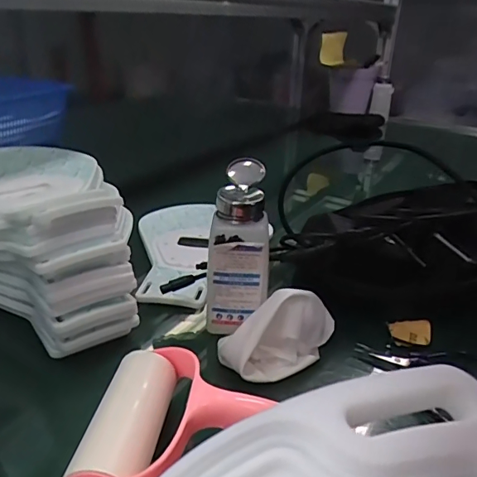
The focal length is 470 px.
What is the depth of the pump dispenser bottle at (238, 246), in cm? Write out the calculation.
Edge pixels: (241, 157), (235, 329)
Physical size ≈ 15.3 cm
Size in pixels = √((241 − 235)² + (329 − 157)²) = 172 px
Distance = focal length × physical size / size in pixels = 470 × 15.3 / 172 = 41.8 cm
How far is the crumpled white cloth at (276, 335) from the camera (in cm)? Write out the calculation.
Edge pixels: (238, 374), (322, 302)
Physical size ≈ 9.2 cm
Size in pixels = √((322 − 238)² + (374 − 302)²) = 111 px
Distance = focal length × physical size / size in pixels = 470 × 9.2 / 111 = 39.0 cm
